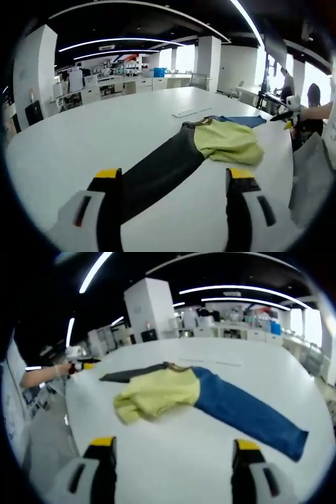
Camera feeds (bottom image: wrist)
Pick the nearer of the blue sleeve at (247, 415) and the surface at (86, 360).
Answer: the blue sleeve at (247, 415)
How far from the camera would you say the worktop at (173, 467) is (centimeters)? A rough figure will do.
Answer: roughly 15 centimeters
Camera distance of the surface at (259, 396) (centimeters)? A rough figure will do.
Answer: roughly 24 centimeters
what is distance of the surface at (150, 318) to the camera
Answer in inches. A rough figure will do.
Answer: roughly 96 inches
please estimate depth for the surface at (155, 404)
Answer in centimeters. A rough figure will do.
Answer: roughly 26 centimeters
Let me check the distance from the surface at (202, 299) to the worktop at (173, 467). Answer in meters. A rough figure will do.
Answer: roughly 6.85 meters
